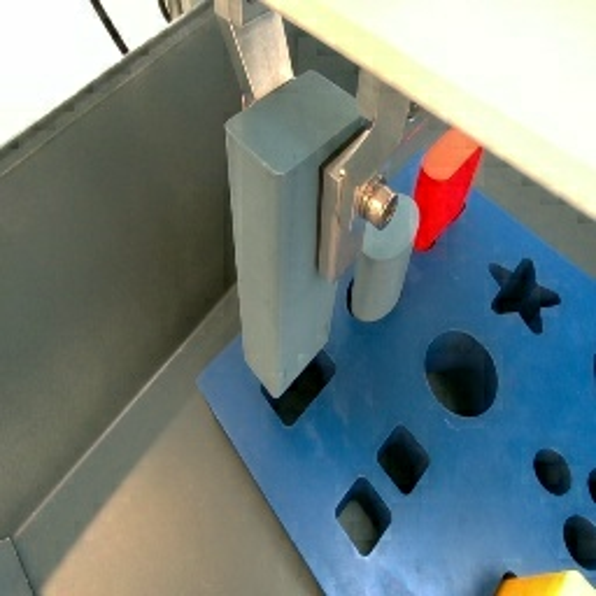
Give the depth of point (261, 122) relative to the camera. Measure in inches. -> 4.2 inches.
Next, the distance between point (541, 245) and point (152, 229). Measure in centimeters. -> 27.4 centimeters.
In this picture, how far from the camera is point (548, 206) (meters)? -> 0.334 meters.
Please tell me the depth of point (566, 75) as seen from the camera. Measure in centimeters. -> 5.6 centimeters.
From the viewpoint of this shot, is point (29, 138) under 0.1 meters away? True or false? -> False.
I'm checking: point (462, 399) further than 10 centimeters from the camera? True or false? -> True.
